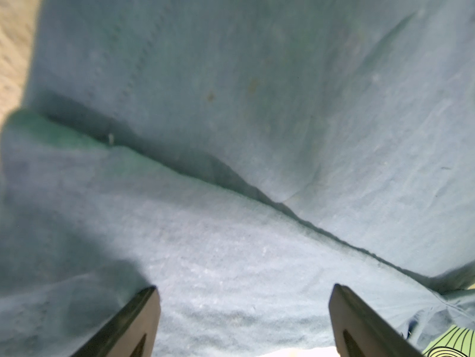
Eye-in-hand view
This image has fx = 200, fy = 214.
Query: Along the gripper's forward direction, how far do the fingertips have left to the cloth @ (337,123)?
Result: 2.8 centimeters
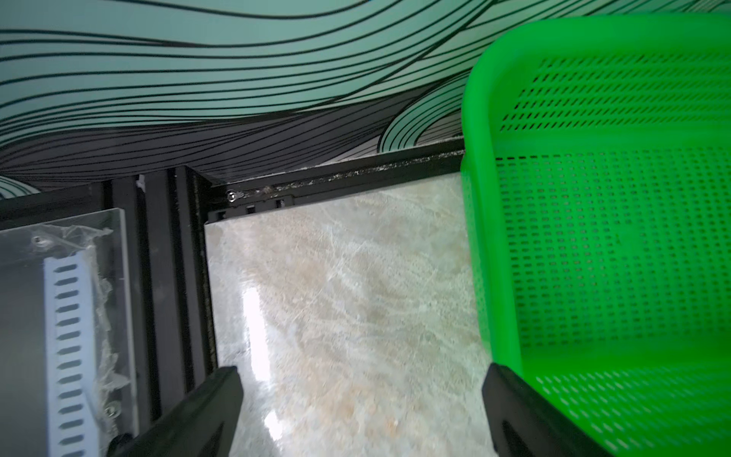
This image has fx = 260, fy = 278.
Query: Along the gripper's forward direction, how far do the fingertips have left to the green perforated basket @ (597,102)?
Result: 17.7 centimeters
